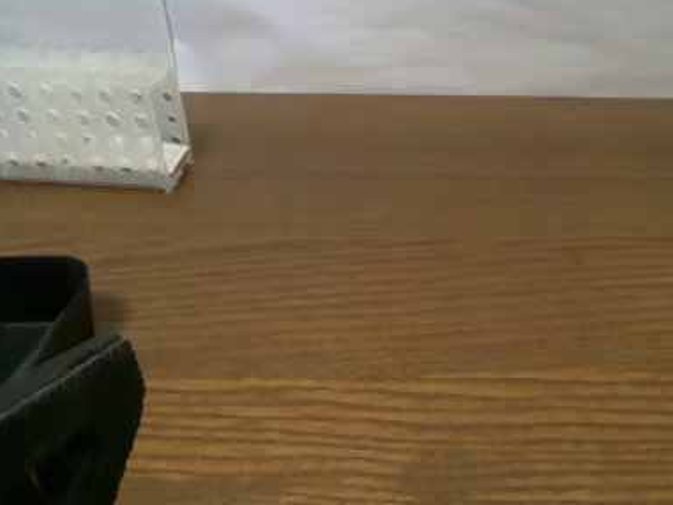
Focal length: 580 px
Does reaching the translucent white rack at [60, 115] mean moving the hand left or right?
Hmm, left.
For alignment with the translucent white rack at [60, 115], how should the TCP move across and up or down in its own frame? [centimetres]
Move 27 centimetres left and 8 centimetres down.
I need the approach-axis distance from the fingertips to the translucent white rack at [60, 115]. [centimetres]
Approx. 32 centimetres.
